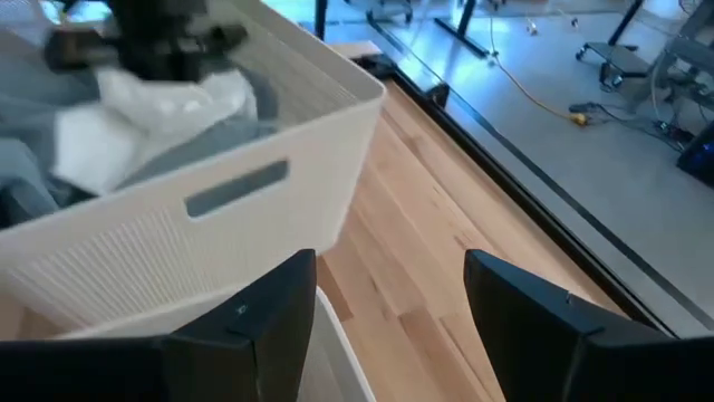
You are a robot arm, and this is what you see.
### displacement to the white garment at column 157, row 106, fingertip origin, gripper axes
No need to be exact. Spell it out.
left by one hundred seventy-one millimetres, then up by twenty-six millimetres, then forward by one hundred ninety millimetres

